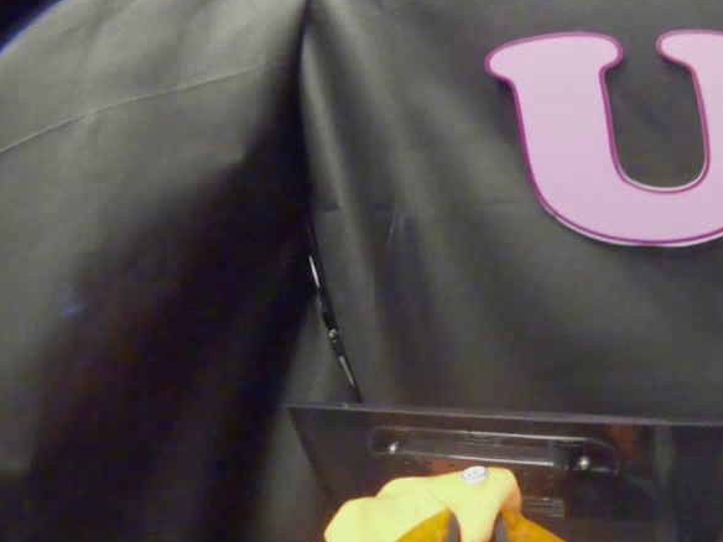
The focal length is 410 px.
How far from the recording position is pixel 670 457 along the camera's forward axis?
0.189 meters

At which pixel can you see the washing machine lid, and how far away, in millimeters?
[622,468], 208 millimeters

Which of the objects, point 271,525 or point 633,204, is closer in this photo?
point 633,204

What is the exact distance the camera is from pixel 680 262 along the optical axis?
34.1cm

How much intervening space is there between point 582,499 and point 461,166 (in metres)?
0.423

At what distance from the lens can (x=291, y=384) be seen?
0.499 metres

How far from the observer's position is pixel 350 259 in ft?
1.566

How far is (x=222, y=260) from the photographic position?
0.424m

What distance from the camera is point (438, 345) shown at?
0.521 meters

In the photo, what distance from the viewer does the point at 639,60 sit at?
30.1 centimetres

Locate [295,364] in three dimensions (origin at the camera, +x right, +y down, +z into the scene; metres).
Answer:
(-0.088, 0.131, 0.505)

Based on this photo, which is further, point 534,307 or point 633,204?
point 534,307

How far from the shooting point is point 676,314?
355 millimetres

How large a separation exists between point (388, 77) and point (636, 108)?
291mm

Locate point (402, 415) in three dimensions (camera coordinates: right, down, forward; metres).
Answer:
(0.028, 0.125, 0.290)

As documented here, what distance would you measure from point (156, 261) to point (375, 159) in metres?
0.280

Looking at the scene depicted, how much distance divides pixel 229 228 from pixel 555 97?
37.9cm

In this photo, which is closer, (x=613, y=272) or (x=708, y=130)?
(x=708, y=130)
